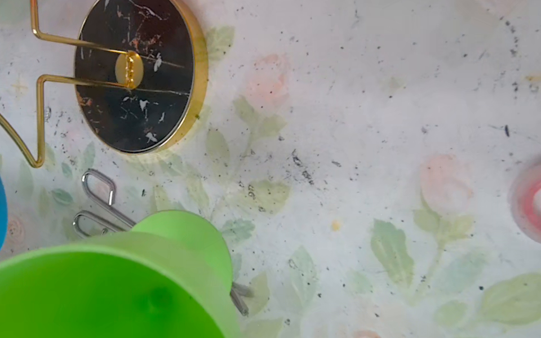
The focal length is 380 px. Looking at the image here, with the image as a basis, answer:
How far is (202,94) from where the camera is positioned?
350 millimetres

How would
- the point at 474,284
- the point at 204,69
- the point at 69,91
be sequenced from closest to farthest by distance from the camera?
1. the point at 474,284
2. the point at 204,69
3. the point at 69,91

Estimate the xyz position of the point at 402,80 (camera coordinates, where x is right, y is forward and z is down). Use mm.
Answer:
(98, 289, -62)

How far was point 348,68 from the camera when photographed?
0.303m

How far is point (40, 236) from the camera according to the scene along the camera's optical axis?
1.528 ft

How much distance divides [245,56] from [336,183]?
0.131 meters

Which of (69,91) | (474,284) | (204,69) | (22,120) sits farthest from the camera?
(22,120)

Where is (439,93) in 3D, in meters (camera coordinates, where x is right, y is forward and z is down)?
(0.121, 0.281, -0.052)

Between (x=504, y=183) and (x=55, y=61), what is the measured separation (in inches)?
18.04

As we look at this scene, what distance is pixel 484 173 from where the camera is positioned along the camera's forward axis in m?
0.277

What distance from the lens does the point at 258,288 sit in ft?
1.161

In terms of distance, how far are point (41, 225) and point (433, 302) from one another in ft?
1.457

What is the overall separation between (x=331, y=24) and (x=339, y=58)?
0.087 ft

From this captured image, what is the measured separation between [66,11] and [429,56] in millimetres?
381

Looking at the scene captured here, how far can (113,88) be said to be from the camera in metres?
0.369

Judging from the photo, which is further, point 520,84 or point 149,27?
point 149,27

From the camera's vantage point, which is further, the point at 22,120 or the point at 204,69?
the point at 22,120

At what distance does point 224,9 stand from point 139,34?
85mm

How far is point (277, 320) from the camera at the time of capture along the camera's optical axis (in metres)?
0.351

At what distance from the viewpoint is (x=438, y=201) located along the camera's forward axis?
29.0cm

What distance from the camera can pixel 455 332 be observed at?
29.6cm

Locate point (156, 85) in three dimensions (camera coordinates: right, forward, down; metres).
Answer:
(-0.109, 0.349, -0.074)

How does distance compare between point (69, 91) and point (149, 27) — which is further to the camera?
point (69, 91)
